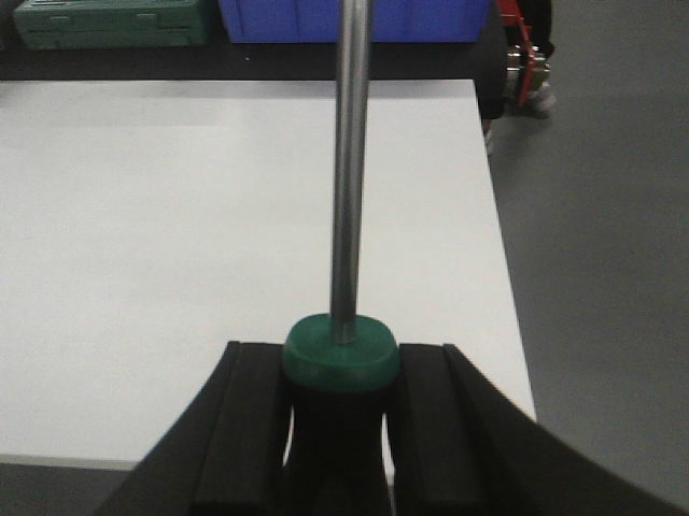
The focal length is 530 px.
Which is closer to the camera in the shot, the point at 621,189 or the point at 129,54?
the point at 129,54

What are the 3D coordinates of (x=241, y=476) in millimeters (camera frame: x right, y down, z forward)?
(-14, 32, 74)

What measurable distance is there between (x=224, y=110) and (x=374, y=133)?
0.258 meters

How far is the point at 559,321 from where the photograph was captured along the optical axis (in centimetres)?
140.8

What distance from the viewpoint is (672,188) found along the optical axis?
181.8 cm

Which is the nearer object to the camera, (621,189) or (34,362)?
(34,362)

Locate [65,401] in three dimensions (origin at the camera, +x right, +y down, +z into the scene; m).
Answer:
(-0.262, 0.150, 0.502)

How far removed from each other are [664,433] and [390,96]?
3.161 feet

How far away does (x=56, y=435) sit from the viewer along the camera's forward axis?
18.82 inches

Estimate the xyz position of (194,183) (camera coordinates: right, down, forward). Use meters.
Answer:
(-0.209, -0.080, 0.737)

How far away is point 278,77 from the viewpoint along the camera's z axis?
93.5 centimetres

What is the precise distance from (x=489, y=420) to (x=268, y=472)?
3.4cm

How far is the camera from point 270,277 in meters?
0.601

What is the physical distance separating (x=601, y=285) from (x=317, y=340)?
159.1cm

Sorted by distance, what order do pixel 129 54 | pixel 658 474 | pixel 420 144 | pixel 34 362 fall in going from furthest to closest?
pixel 658 474
pixel 129 54
pixel 420 144
pixel 34 362

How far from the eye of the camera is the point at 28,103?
3.007 ft

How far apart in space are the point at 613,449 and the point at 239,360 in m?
1.282

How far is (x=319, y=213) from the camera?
26.70 inches

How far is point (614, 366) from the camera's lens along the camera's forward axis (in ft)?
4.303

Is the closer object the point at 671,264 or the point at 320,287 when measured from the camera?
the point at 320,287

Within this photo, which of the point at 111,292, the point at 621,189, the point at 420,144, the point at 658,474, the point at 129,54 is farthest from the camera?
the point at 621,189

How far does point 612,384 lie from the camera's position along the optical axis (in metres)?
1.273

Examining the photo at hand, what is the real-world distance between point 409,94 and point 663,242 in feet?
3.947
